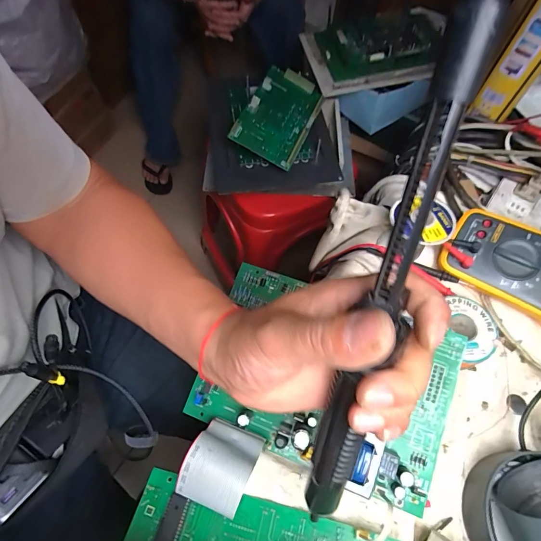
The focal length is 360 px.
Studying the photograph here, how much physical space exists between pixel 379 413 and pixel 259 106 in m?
0.574

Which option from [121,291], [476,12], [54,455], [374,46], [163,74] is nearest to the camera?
[476,12]

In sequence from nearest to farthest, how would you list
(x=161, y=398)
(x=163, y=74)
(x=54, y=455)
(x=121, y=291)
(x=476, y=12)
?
(x=476, y=12) < (x=121, y=291) < (x=54, y=455) < (x=161, y=398) < (x=163, y=74)

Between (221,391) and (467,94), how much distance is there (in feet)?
1.010

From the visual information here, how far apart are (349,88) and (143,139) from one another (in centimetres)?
84.3

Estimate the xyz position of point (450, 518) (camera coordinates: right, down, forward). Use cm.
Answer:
(15.4, 21.2, 30.5)

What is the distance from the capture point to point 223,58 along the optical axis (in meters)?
1.453

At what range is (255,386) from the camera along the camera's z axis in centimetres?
19.8

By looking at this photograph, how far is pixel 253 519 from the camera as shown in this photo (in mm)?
296

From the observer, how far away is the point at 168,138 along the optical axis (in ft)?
4.138

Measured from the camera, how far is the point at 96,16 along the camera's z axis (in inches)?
40.92

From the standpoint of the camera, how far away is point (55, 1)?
0.826 metres

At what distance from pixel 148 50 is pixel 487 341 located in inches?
46.81

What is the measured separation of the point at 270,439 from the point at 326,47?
0.738 metres

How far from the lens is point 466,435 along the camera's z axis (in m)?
0.337

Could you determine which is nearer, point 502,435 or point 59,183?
point 59,183

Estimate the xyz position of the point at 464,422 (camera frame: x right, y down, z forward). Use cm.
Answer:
(18.7, 14.7, 34.4)

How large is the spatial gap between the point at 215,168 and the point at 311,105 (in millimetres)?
213

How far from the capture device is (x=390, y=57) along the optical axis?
2.284 ft

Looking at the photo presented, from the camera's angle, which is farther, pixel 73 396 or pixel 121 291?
pixel 73 396

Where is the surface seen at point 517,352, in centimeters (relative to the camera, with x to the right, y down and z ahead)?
(25.9, 8.6, 37.3)

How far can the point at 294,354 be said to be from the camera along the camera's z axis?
16.3 cm

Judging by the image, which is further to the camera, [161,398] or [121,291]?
[161,398]
